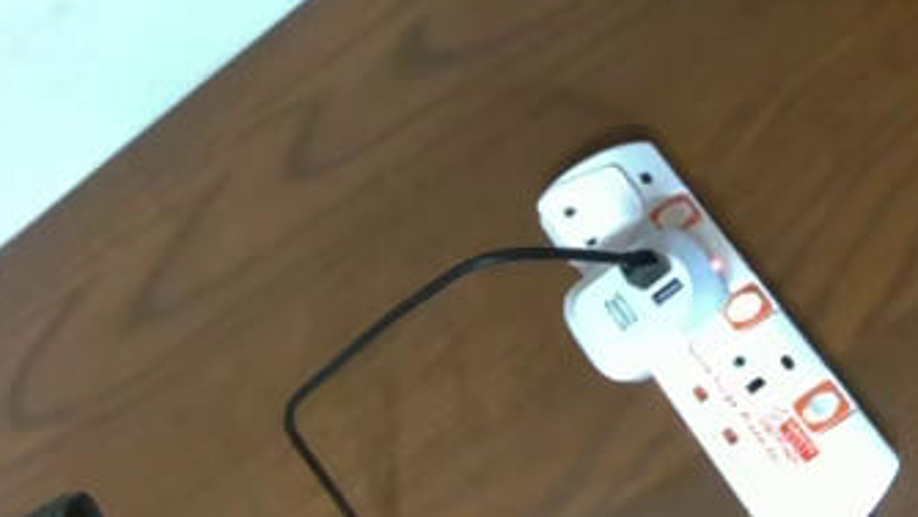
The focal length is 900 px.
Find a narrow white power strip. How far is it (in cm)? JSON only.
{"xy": [683, 323], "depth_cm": 39.3}
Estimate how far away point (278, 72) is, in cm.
55.2
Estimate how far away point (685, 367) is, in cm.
41.3
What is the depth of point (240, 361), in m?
0.514
